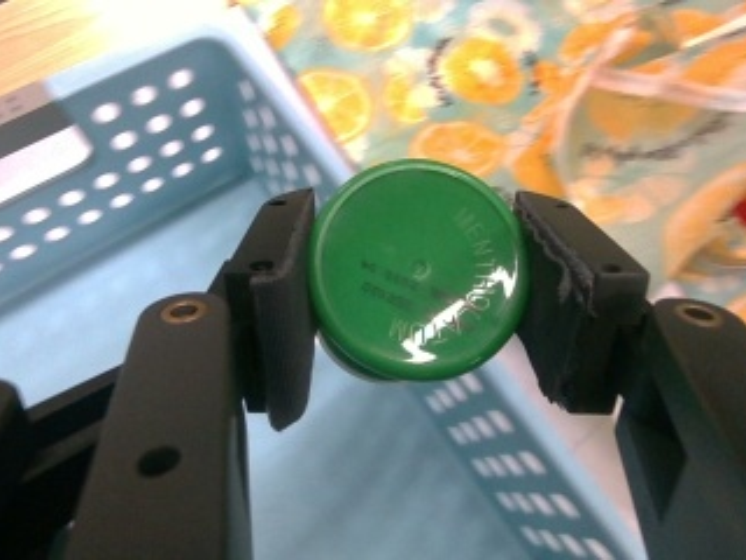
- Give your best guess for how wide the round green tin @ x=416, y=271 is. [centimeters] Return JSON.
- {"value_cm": 4}
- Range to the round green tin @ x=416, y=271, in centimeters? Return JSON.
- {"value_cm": 8}
